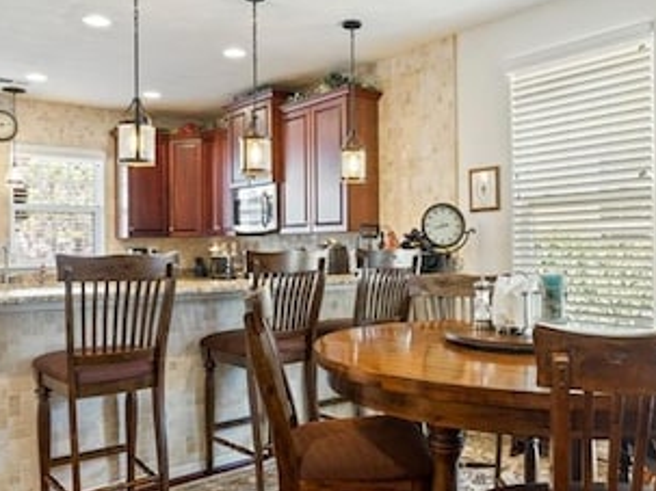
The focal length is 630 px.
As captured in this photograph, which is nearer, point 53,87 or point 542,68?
point 542,68

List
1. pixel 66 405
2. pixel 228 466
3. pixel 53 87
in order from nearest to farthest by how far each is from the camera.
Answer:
pixel 66 405, pixel 228 466, pixel 53 87

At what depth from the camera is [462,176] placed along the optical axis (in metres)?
4.44

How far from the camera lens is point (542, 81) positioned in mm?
3947

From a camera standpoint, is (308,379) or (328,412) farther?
(328,412)

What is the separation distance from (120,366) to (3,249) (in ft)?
13.5

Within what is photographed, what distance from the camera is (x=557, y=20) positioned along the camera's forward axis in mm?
3822

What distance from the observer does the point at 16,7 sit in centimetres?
380

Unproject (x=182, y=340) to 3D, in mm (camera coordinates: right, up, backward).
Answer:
(-762, -501, -3302)

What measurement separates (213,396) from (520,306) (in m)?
1.76

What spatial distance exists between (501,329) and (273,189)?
3.71 metres

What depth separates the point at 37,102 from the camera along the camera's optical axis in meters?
6.20

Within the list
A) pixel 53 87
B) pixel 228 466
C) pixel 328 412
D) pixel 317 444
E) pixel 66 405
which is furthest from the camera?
pixel 53 87

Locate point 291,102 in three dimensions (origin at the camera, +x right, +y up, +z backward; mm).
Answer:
(-314, 1222, -5363)

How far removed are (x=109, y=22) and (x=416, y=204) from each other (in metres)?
2.49

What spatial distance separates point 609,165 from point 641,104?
37 cm

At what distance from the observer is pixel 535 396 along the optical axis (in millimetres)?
1417

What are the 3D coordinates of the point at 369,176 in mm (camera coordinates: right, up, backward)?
(332, 557, -5050)

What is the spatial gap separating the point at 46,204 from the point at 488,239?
4.43m

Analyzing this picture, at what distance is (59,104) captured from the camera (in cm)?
633

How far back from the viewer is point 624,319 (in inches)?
140

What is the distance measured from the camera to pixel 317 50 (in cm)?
479

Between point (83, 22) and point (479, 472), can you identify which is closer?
point (479, 472)
